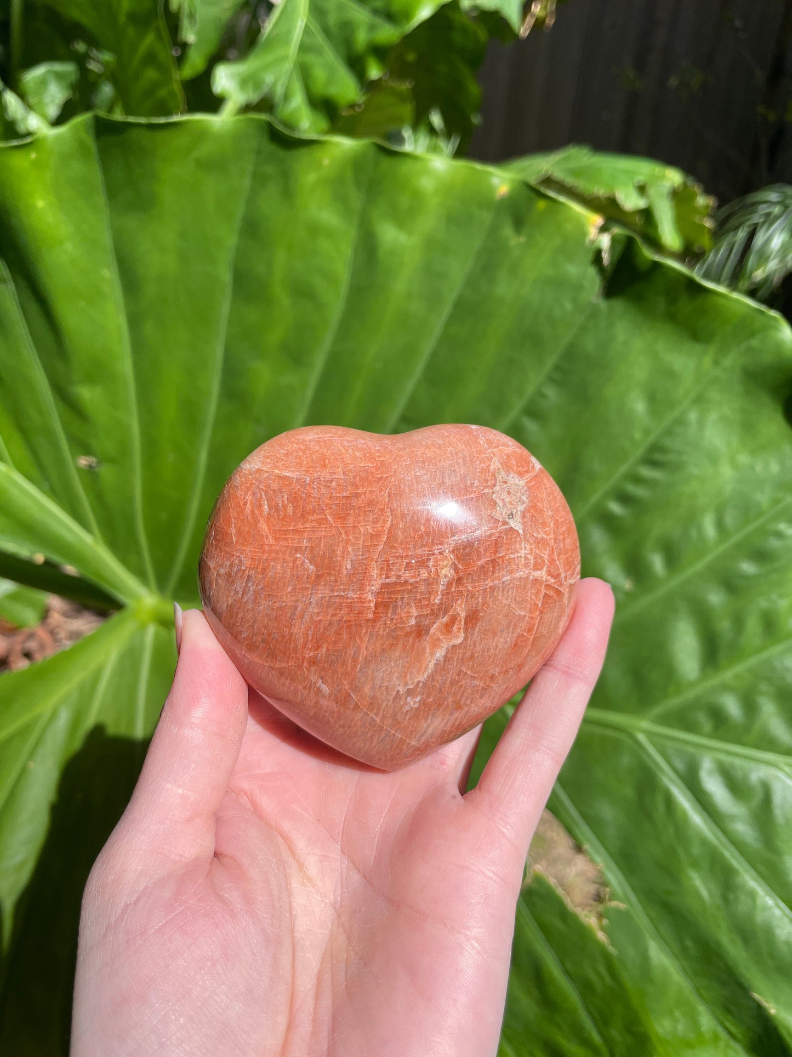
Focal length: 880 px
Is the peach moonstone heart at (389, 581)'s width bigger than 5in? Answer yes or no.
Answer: no
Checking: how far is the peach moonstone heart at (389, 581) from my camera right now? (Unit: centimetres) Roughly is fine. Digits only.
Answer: 20
